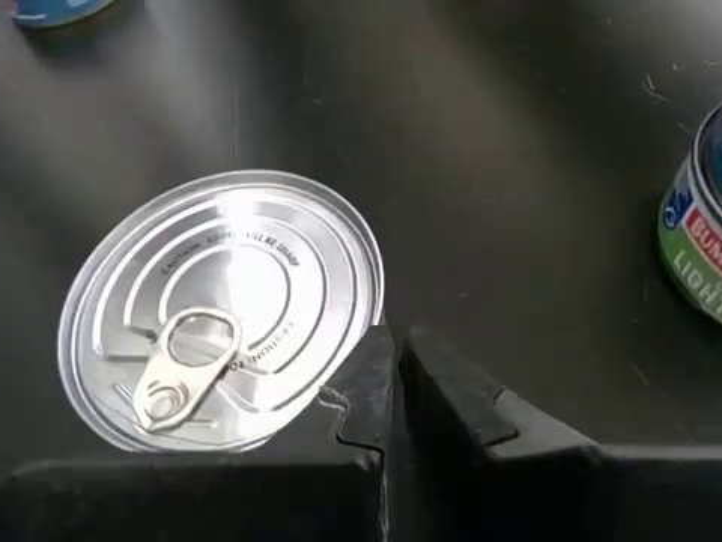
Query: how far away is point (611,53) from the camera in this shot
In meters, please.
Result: about 0.212 meters
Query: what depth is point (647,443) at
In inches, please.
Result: about 4.8 inches
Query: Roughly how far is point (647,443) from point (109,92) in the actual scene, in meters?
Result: about 0.269 meters
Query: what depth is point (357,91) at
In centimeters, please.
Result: about 21.9 centimeters
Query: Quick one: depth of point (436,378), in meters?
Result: about 0.079 meters
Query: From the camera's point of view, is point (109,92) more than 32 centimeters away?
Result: no
